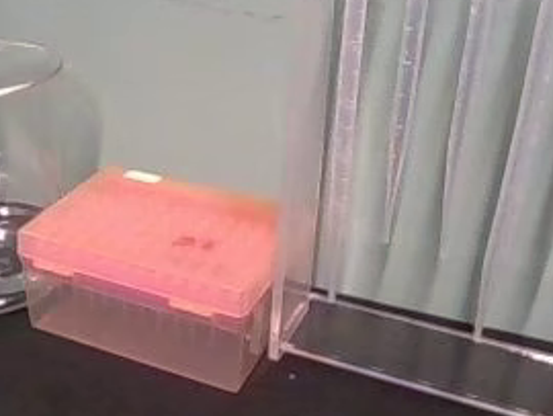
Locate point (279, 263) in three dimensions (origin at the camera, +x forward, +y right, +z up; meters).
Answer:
(0.360, 0.000, -0.024)

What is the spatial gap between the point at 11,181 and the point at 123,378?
0.104 m

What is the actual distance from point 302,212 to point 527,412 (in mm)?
128

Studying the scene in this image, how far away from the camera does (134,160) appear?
43.5 cm

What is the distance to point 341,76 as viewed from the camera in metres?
0.358

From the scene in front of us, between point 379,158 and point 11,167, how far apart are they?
0.170m

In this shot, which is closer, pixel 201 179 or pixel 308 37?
pixel 308 37

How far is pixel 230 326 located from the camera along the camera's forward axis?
335mm

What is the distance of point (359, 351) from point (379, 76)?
0.412ft

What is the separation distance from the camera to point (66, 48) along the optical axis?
419 millimetres

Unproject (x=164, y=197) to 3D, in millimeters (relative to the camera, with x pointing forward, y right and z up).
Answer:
(397, -56, 5)

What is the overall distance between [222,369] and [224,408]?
17 mm

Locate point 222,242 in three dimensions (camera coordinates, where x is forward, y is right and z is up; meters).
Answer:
(0.365, -0.025, -0.016)

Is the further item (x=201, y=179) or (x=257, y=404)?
(x=201, y=179)

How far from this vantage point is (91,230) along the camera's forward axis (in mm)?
366

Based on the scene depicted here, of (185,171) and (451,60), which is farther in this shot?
(185,171)

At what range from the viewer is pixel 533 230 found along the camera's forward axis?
374 millimetres

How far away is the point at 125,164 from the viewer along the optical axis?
439mm

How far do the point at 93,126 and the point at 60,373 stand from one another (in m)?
0.145

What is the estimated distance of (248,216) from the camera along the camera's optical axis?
386mm

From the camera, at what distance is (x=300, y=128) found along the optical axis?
354mm
